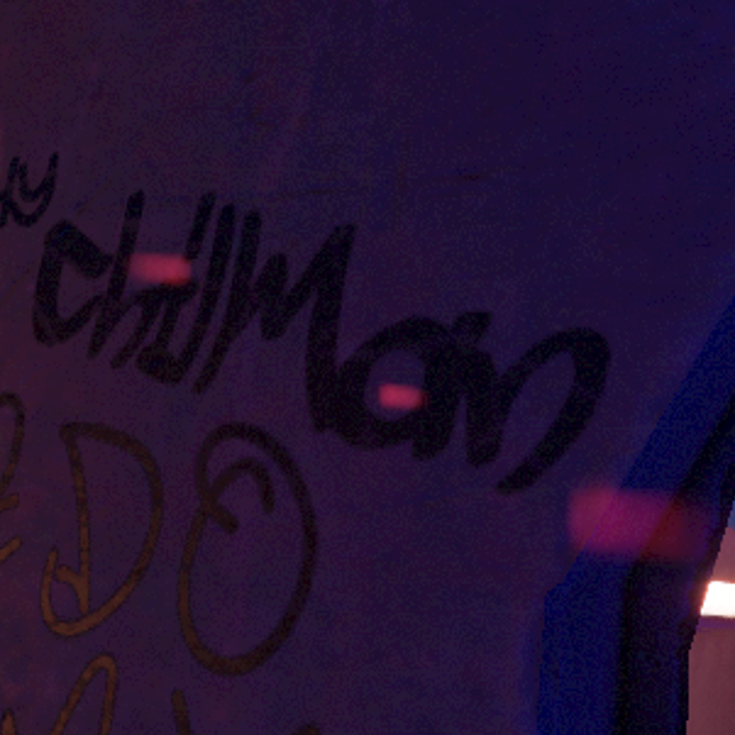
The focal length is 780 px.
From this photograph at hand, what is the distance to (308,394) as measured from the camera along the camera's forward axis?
1940 millimetres

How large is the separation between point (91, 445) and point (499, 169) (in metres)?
1.31

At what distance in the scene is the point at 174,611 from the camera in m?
1.93

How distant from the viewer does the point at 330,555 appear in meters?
1.83

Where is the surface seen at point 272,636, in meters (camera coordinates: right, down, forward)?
(-0.23, 0.62, 1.83)

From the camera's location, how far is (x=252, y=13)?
2.29 metres

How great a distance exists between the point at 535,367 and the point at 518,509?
31 centimetres

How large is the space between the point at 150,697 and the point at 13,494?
28.3 inches

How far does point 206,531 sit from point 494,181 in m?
1.11

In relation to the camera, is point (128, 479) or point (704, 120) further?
point (128, 479)

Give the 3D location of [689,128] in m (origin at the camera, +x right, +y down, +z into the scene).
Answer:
(0.70, -0.53, 1.77)

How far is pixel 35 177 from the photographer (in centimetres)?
245

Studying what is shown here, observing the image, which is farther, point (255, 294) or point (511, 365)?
point (255, 294)

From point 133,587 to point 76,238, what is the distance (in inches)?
42.0

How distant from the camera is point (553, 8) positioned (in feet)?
6.40

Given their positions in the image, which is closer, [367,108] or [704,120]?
[704,120]

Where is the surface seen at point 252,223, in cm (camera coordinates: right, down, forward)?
(-32, -40, 211)

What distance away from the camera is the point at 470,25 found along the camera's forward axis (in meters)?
2.02

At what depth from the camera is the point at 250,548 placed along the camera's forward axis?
6.23 ft

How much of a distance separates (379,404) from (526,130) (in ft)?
2.44

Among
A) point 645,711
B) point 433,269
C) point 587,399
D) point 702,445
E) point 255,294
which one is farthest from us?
point 645,711

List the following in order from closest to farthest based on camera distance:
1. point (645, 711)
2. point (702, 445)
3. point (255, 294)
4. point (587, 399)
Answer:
point (587, 399), point (255, 294), point (702, 445), point (645, 711)

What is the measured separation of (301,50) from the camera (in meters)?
2.19
